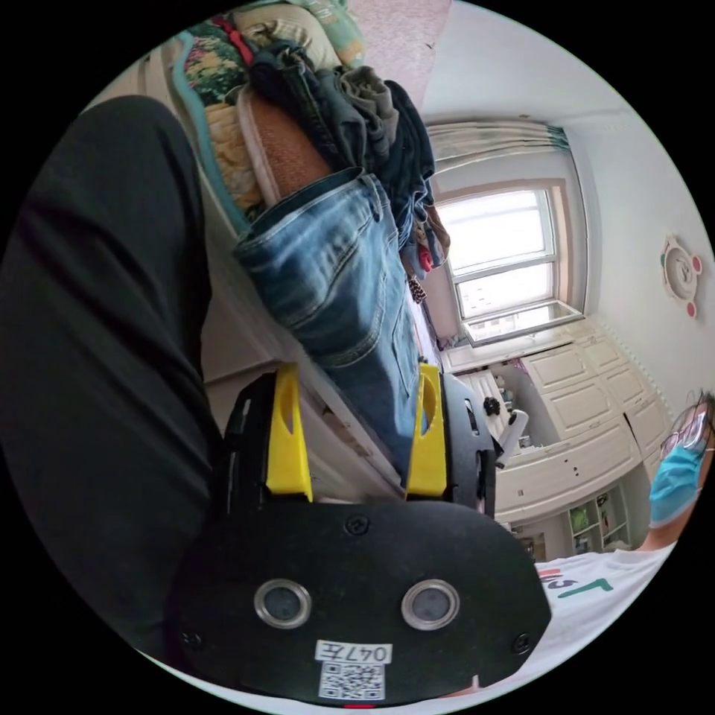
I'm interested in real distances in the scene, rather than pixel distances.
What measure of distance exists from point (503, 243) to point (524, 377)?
2.674 metres

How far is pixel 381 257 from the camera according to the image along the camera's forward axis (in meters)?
0.290

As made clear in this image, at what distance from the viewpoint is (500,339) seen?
10.531 feet

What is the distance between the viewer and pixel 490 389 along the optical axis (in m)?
2.846

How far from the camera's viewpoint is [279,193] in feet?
0.571

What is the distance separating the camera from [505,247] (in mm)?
3240

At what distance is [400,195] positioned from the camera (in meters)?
0.350

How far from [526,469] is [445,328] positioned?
9.693 ft

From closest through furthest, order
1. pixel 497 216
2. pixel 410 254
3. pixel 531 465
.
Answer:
1. pixel 410 254
2. pixel 531 465
3. pixel 497 216

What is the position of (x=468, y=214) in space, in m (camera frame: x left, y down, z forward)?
(-2.000, -2.734, 2.960)

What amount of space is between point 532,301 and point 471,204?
2564mm

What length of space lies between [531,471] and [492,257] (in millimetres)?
3840

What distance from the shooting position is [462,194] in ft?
7.982

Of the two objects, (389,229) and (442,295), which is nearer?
(389,229)

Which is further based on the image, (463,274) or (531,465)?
(463,274)

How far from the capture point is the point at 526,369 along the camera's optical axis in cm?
270.2

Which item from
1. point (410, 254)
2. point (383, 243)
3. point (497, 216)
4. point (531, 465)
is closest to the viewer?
point (383, 243)

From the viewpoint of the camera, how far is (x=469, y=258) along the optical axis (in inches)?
139.84

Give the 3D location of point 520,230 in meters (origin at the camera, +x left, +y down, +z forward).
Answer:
(-3.182, -2.632, 2.914)

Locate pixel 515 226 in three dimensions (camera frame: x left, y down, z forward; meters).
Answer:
(-3.027, -2.674, 2.879)

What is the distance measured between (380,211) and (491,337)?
12.525 ft

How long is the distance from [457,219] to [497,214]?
83.0 centimetres

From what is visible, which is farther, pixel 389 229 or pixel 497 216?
pixel 497 216
